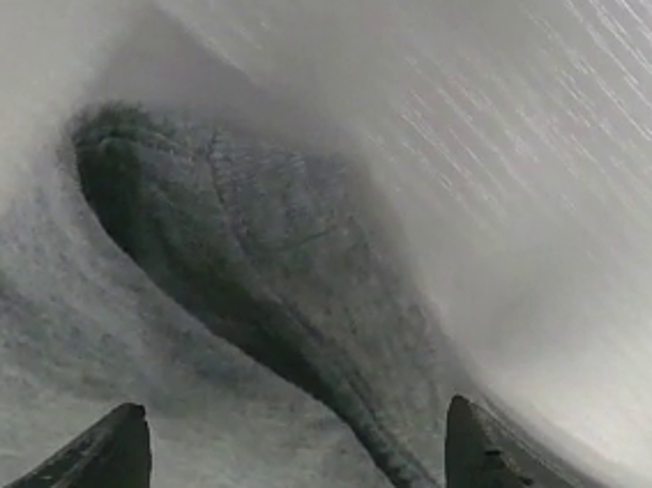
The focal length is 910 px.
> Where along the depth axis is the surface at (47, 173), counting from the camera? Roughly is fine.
0.15m
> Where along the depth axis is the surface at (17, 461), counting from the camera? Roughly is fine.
0.18m
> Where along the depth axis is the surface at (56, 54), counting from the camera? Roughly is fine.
0.14m
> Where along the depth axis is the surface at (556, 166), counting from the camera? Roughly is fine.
0.14m
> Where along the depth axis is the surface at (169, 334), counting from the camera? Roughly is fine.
0.15m
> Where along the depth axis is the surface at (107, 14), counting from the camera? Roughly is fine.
0.14m
